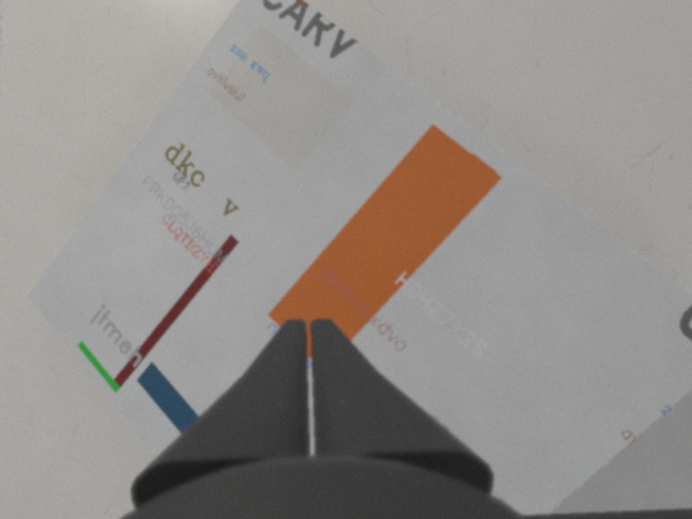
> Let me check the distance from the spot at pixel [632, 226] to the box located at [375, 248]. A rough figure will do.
around 4 inches
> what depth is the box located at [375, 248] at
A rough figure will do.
around 6 inches
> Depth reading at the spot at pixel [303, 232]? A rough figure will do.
around 6 inches
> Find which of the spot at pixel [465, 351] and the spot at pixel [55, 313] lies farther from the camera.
the spot at pixel [55, 313]
